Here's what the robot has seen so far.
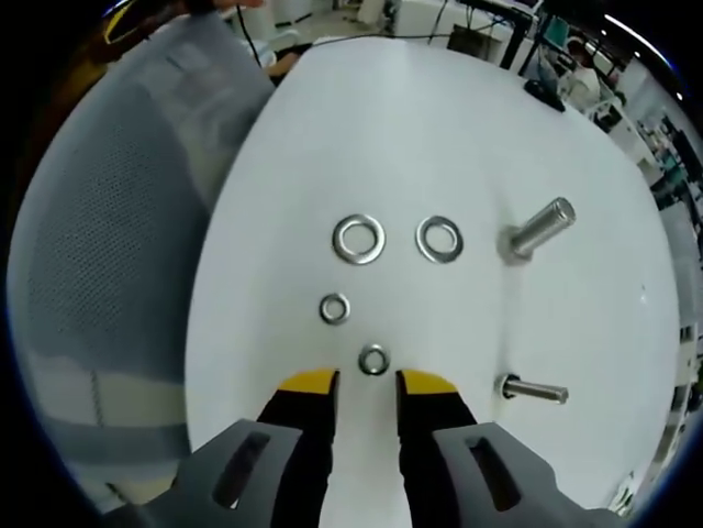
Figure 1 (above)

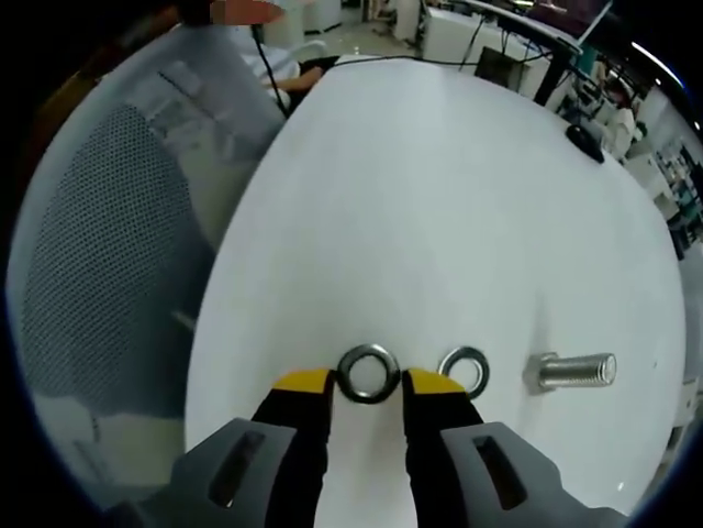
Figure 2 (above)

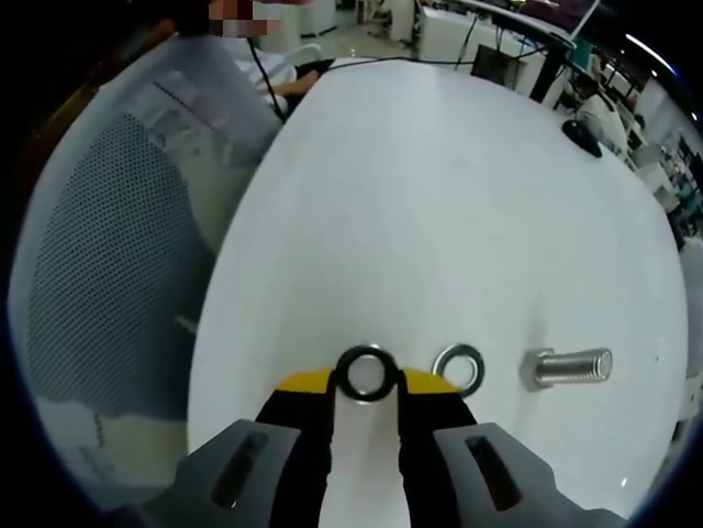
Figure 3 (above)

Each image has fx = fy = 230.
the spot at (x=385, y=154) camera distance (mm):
186
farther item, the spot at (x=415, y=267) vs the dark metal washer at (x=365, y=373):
spot at (x=415, y=267)
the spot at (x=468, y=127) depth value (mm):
206
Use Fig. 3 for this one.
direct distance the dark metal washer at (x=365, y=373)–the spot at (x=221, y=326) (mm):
102
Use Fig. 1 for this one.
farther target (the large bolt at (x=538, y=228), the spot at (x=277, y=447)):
large bolt at (x=538, y=228)
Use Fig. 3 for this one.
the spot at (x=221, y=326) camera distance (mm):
138
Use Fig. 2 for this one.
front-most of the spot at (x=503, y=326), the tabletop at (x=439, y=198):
spot at (x=503, y=326)
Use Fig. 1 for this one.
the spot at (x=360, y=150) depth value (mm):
180
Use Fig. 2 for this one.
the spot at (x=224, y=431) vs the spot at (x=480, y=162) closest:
spot at (x=224, y=431)
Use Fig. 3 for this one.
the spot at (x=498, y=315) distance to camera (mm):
136
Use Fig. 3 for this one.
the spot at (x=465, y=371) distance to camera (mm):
124
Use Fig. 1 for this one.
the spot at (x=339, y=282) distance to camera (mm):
146
